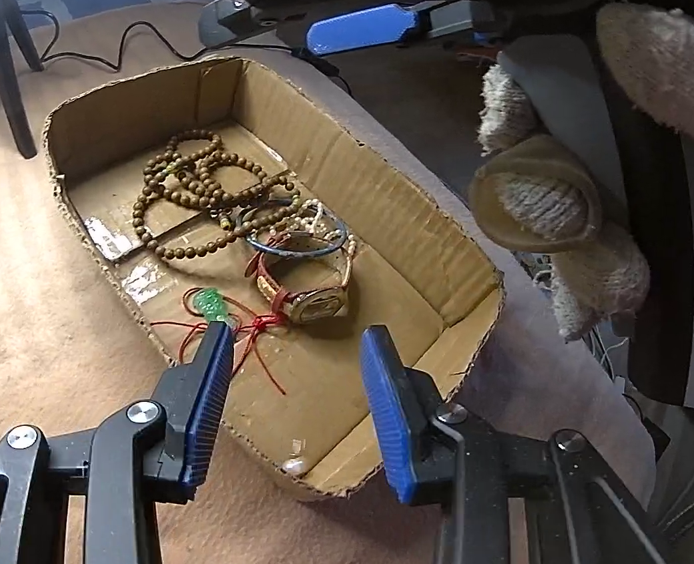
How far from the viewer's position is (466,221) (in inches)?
14.47

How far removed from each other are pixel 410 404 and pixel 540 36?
0.09 meters

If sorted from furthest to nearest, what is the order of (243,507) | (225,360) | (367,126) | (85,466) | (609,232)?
1. (367,126)
2. (243,507)
3. (225,360)
4. (609,232)
5. (85,466)

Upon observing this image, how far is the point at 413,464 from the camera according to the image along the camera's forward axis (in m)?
0.07

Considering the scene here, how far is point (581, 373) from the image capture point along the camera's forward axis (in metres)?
0.31

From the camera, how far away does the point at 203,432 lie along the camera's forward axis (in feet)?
0.27

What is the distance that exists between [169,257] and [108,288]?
0.138 feet

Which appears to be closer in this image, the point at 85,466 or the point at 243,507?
the point at 85,466

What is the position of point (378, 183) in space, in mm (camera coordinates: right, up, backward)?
(22, 64, -267)

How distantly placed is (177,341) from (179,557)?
0.387 feet

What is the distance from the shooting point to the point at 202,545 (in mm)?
163

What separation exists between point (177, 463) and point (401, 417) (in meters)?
0.05

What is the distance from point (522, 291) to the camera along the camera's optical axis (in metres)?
0.34

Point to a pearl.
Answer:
[293, 465]

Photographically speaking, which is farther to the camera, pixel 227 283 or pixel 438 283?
pixel 438 283

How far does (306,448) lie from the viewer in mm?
204

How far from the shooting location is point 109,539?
0.04 m

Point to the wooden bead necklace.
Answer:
[187, 190]

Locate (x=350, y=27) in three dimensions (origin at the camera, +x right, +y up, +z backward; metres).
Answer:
(0.004, 0.113, -0.159)
